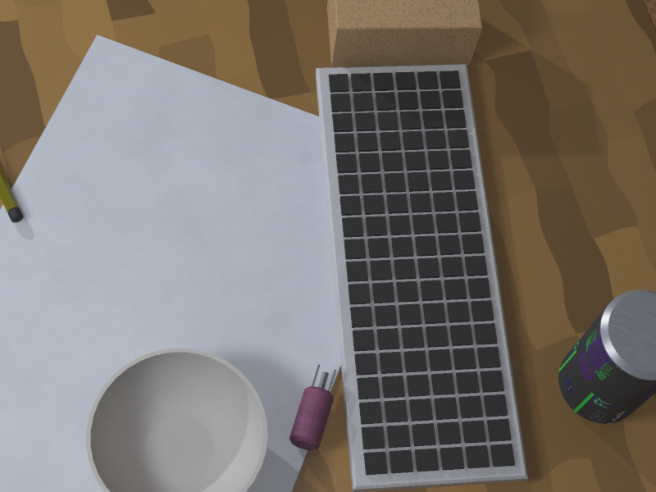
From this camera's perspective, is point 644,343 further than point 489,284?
No

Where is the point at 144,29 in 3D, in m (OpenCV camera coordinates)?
(-0.158, -0.187, 1.014)

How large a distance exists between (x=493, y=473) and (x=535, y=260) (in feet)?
0.606

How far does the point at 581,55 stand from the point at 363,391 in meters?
0.374

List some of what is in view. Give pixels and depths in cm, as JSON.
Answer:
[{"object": "charger", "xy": [312, 414], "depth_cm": 85.9}, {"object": "bowl", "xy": [177, 425], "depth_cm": 87.2}]

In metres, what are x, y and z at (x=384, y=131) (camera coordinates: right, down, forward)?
(0.047, -0.095, 0.976)

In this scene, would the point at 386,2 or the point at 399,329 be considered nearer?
the point at 399,329

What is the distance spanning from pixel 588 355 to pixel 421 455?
0.142 m

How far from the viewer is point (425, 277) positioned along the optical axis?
925mm

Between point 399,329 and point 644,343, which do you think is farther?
point 399,329

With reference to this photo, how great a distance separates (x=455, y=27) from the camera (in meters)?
0.968

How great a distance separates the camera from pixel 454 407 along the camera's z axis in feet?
2.897

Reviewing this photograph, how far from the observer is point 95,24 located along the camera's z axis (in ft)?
3.322

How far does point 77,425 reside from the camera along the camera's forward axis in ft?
2.855

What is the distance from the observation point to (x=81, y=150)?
0.961 m

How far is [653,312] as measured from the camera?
2.662ft

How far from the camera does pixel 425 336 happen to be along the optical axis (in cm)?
90.7

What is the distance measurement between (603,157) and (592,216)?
58 mm
